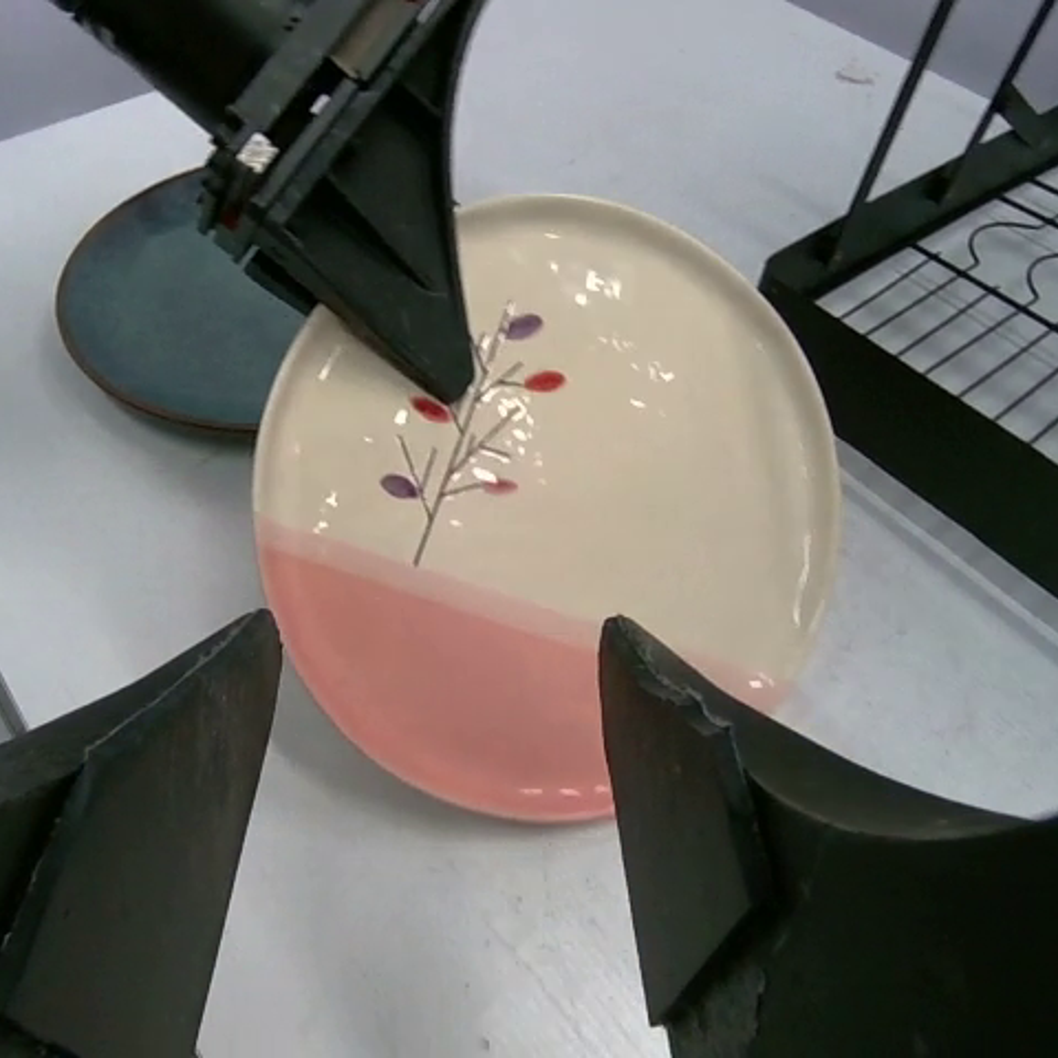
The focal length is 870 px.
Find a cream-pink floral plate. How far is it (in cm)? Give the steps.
Location: (631, 463)
Edge pixels: (298, 671), (793, 341)
Size in pixels = √((793 - 298)² + (671 - 341)²) = 595 px
True size ≈ 20.0 cm
Distance from the camera = focal length × true size / size in pixels = 870 × 20.0 / 595 = 29.2 cm
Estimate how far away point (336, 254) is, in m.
0.252
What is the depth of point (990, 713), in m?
0.328
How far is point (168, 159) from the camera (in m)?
0.529
